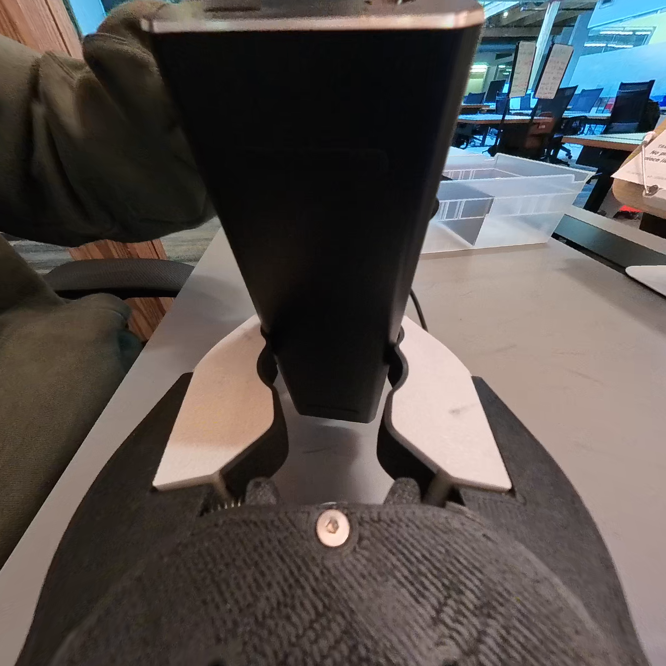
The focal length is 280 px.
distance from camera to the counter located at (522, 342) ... 10.6 in.
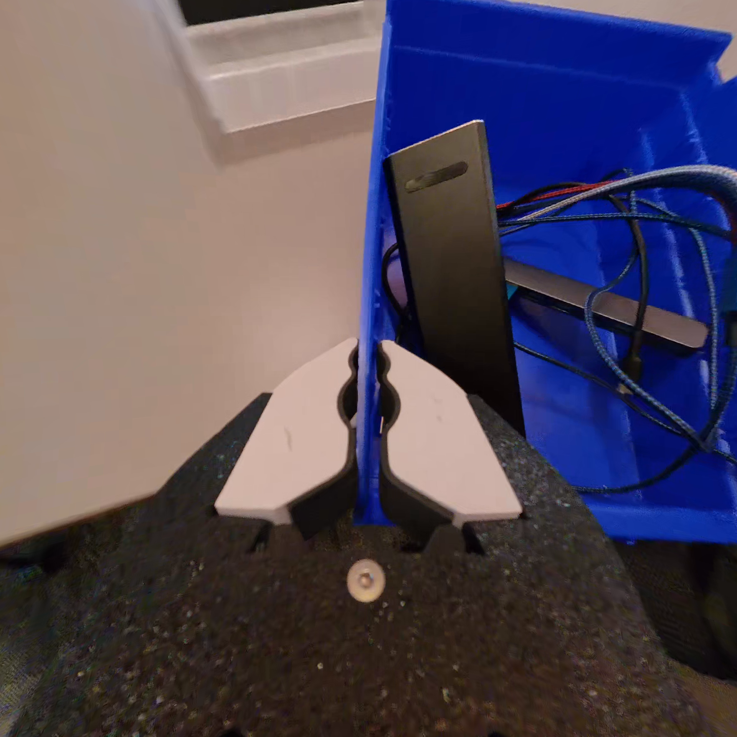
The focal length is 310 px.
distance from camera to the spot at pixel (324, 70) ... 9.5 in.
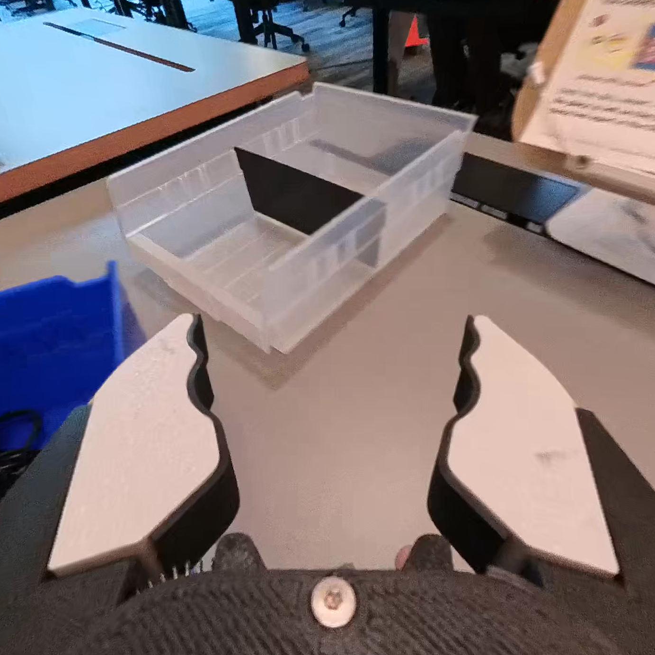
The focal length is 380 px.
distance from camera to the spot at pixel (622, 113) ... 10.9 in.
